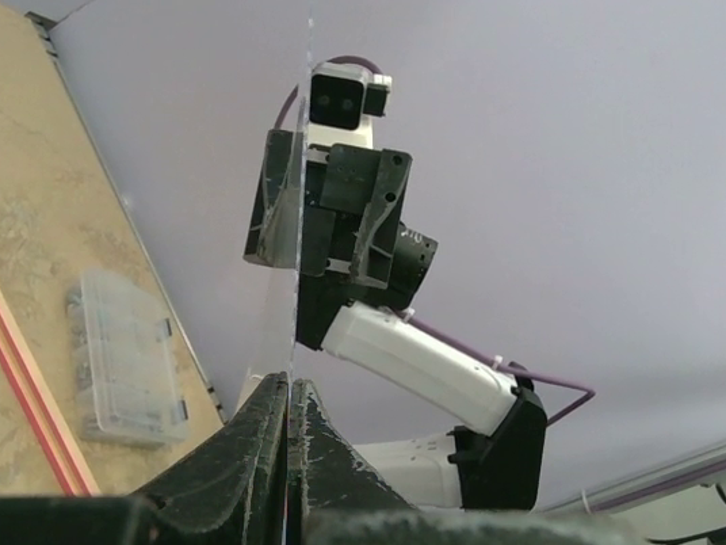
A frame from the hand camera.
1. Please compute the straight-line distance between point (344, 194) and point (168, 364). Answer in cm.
40.0 cm or so.
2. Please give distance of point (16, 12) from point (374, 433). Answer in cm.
Somewhere around 83.1 cm.
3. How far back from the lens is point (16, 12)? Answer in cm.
Roughly 84.1 cm from the viewpoint.
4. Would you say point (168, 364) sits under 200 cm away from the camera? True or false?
True
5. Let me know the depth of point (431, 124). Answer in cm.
Roughly 84.7 cm.
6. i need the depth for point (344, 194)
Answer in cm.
43.2 cm, roughly.
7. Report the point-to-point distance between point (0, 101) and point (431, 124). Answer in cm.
About 57.2 cm, straight-line.
